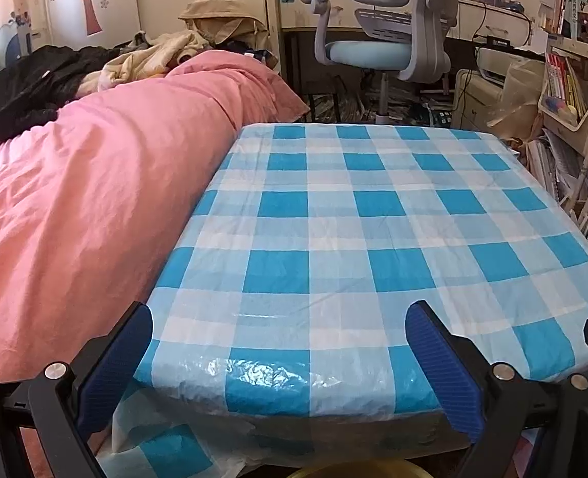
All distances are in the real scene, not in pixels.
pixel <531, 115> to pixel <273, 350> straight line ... 1213 millimeters.
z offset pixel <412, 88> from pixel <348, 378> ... 1375 millimeters.
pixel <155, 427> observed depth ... 216 millimeters.
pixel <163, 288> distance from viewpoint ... 264 millimeters.
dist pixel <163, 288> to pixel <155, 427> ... 127 millimeters.
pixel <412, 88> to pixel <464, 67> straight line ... 355 millimeters.
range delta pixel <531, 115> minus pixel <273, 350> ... 636 millimeters.
